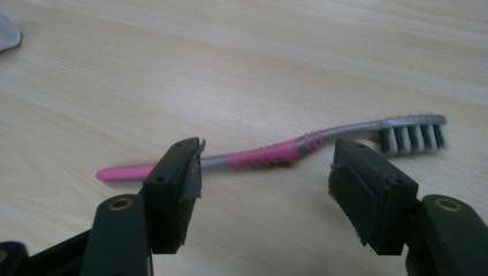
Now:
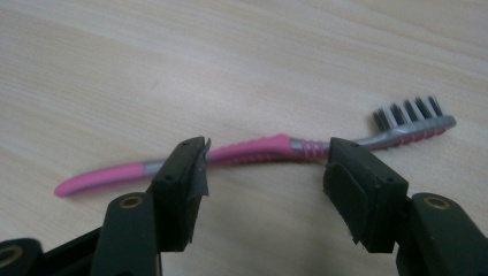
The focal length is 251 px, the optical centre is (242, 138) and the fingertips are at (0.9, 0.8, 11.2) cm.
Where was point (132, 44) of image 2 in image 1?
[163, 31]
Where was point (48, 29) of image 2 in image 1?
[99, 23]
